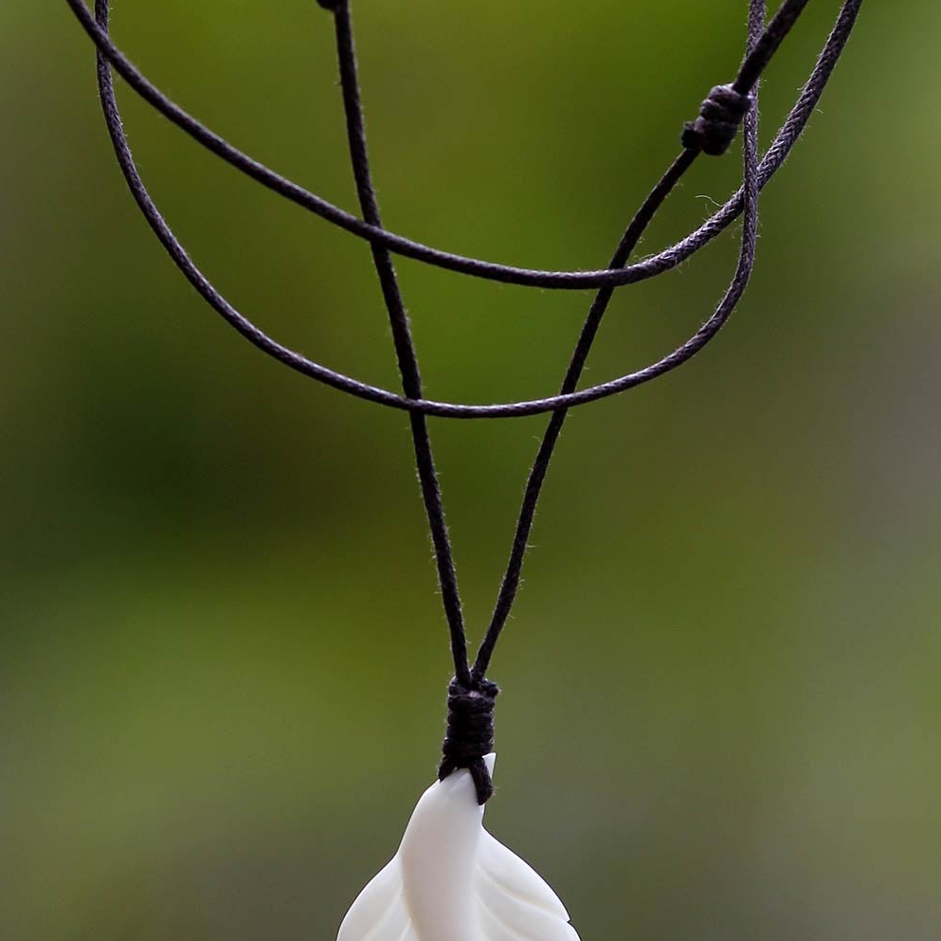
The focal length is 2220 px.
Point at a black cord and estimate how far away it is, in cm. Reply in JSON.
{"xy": [367, 224], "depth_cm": 17.9}
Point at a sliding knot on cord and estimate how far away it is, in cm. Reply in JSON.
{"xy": [469, 733], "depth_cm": 19.9}
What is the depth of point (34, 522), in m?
0.273
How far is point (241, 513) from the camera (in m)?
0.273
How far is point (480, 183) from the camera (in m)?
0.265
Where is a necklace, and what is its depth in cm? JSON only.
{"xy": [446, 881], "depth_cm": 20.0}
